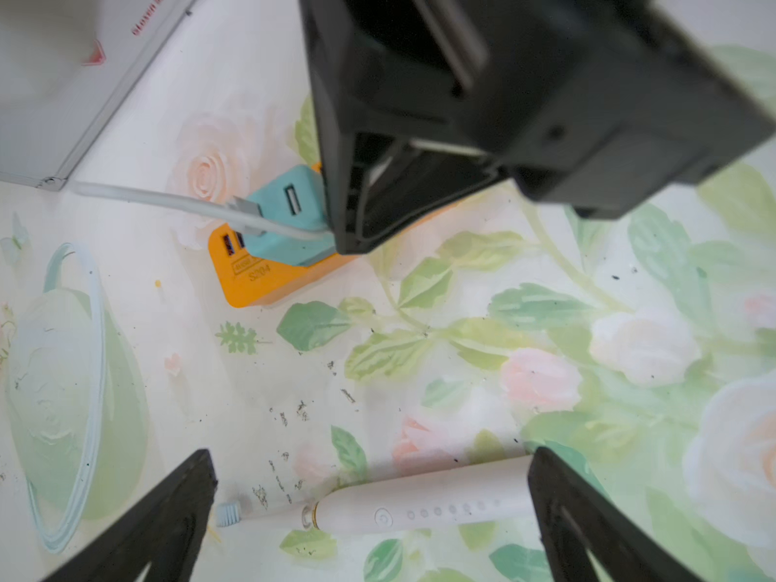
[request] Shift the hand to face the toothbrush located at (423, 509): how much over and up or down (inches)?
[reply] 1.0 inches right and 3.9 inches down.
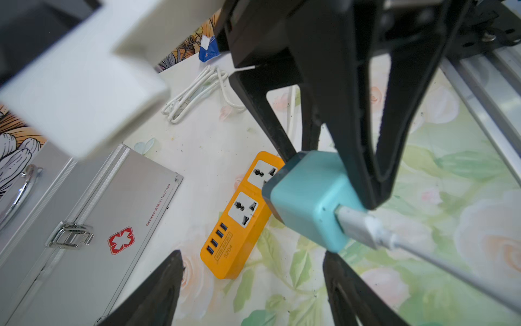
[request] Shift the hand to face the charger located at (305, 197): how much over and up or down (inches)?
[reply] 0.9 inches right and 1.3 inches up.
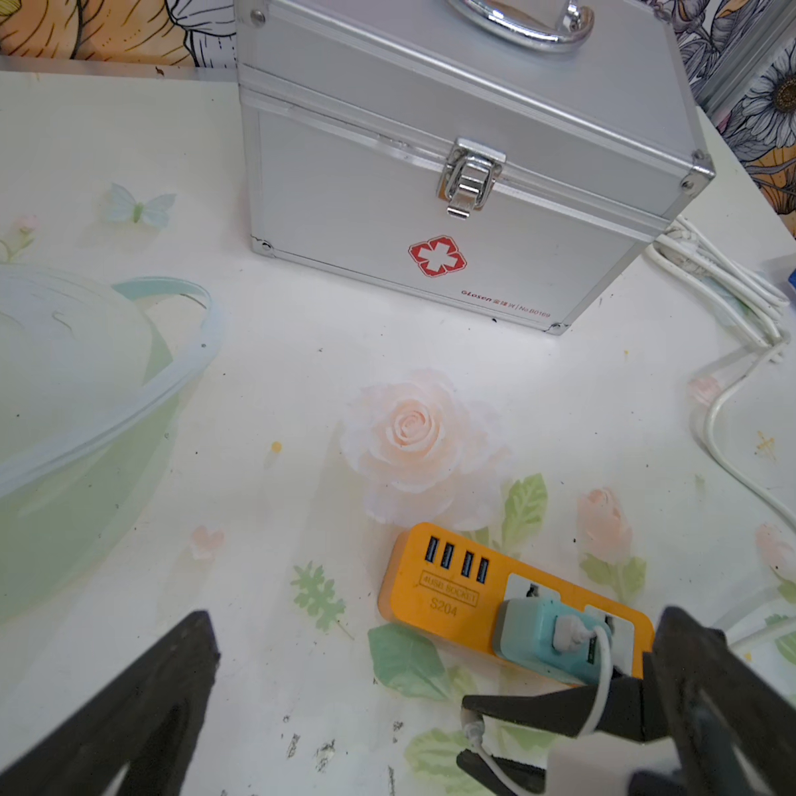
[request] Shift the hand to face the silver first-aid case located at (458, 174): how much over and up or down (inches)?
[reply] 0.4 inches right and 2.9 inches up.
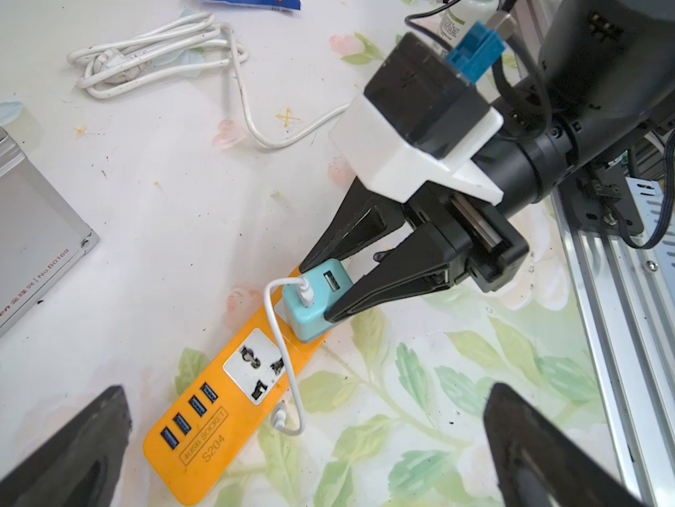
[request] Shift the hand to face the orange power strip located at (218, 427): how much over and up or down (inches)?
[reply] 2.3 inches left and 5.3 inches down.
